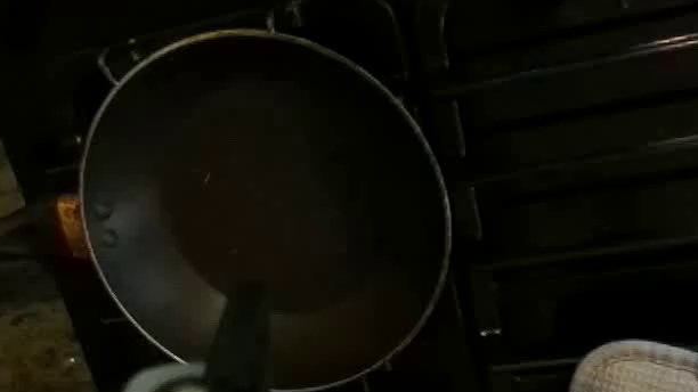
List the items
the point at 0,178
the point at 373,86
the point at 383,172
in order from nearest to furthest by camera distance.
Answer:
1. the point at 373,86
2. the point at 383,172
3. the point at 0,178

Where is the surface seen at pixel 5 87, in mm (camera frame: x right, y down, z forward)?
(-224, -71, 544)

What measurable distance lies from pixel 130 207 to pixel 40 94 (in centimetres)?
12.4

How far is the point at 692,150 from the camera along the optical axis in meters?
0.453

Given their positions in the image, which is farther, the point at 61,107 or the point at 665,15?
the point at 61,107

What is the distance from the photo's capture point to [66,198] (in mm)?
462

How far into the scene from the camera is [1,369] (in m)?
0.647

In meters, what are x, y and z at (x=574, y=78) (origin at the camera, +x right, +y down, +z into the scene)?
(0.121, -0.063, 0.457)

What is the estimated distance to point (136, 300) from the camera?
471mm

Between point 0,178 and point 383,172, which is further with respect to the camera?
point 0,178

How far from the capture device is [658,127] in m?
0.455

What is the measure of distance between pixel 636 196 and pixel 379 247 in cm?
14.6

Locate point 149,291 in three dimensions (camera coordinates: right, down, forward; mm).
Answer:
(-115, 55, 477)

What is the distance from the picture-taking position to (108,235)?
46.6 centimetres

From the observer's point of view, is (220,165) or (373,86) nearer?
(373,86)

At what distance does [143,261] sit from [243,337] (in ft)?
1.189

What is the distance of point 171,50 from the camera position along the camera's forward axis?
415 mm

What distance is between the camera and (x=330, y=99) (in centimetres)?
44.9

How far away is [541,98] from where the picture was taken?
46.4 centimetres

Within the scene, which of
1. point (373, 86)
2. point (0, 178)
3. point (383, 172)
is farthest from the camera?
point (0, 178)

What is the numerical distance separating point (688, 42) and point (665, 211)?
93 millimetres

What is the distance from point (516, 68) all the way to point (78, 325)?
35.7 cm

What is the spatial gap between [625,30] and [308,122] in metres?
0.173
